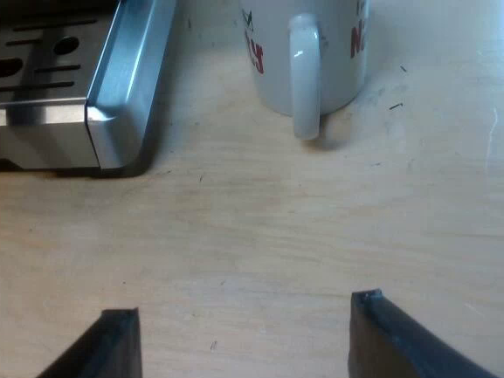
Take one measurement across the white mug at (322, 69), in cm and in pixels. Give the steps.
Real size ≈ 7.5 cm
Opposite edges: (252, 69), (365, 69)
Size in pixels = 365 - 252 = 113 px
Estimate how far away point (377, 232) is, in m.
0.309
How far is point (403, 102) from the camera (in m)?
0.360
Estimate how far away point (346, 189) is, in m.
0.329
